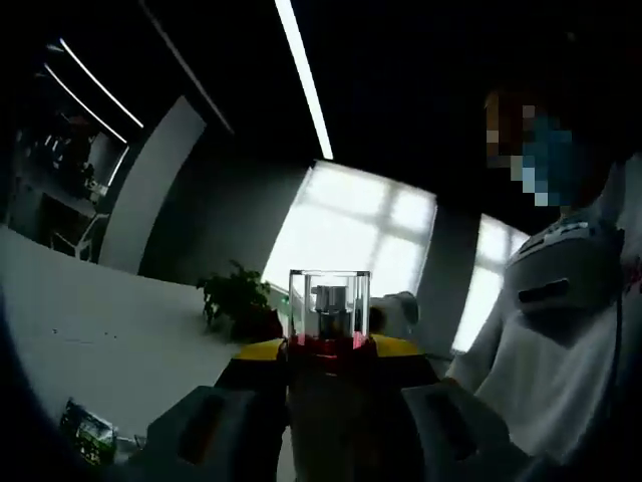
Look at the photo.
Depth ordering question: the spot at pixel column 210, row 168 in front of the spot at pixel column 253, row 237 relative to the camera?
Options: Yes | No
No
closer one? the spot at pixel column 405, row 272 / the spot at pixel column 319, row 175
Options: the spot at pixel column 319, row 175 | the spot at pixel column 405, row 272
the spot at pixel column 405, row 272
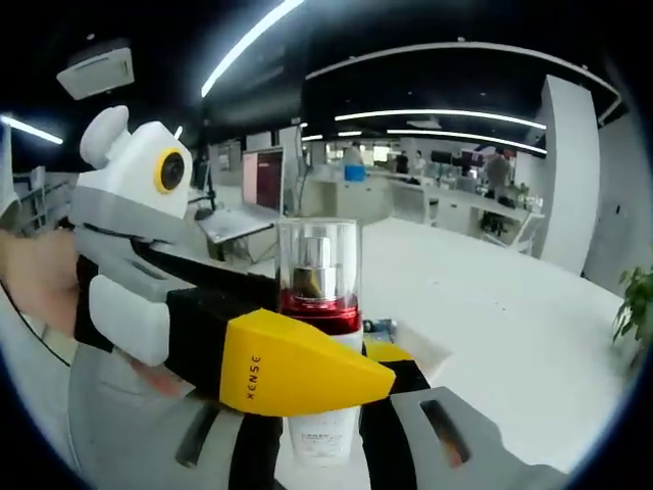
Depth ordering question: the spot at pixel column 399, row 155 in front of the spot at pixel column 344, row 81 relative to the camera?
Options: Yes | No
No
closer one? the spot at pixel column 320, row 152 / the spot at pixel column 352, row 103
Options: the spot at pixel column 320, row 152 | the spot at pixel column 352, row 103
the spot at pixel column 352, row 103
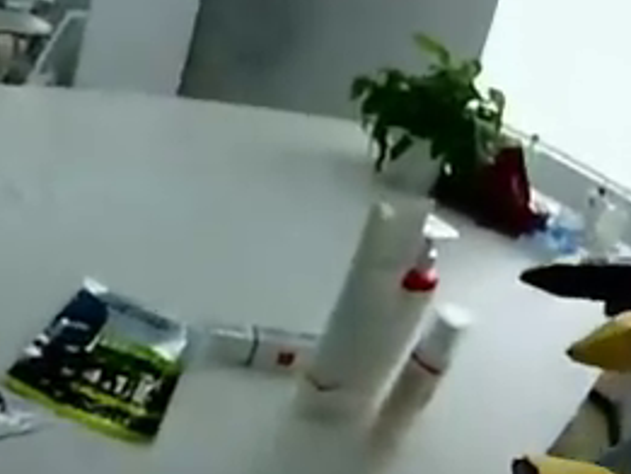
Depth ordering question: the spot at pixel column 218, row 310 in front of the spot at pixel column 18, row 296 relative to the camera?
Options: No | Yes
No
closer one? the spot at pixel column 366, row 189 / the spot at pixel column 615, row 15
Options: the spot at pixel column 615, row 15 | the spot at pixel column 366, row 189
the spot at pixel column 366, row 189
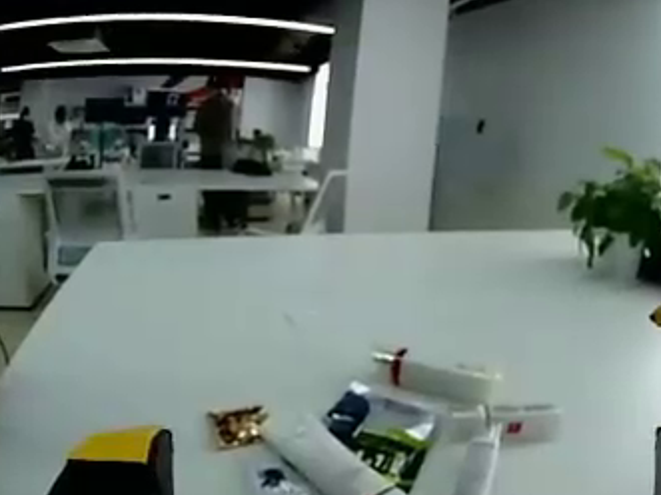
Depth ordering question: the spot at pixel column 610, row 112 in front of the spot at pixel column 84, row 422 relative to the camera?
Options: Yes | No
No
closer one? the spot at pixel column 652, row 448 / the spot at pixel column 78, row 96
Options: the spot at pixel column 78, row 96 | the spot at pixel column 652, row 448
the spot at pixel column 652, row 448
